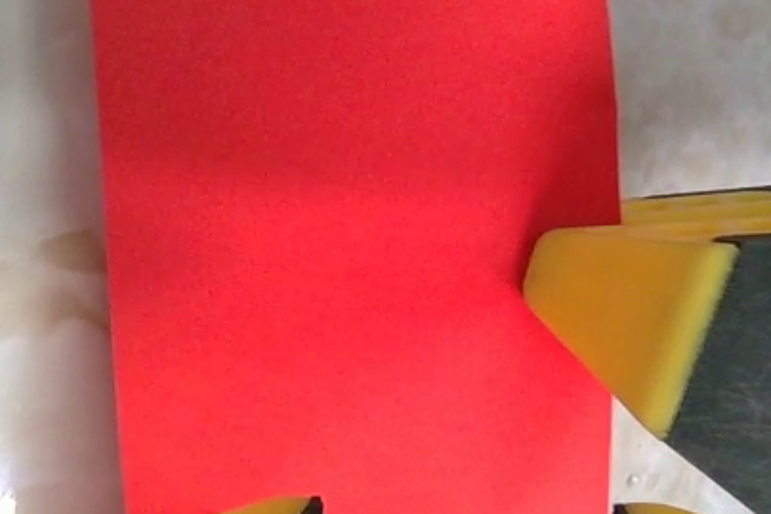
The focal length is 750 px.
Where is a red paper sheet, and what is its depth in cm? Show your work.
Location: (354, 60)
Endpoints: (111, 270), (534, 241)
Size in pixels = √((534 - 111)² + (270 - 241)²) = 424 px
Physical size ≈ 7.8 cm
Distance = focal length × physical size / size in pixels = 750 × 7.8 / 424 = 13.8 cm
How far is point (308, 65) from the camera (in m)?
0.135
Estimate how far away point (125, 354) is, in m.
0.129
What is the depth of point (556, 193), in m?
0.151
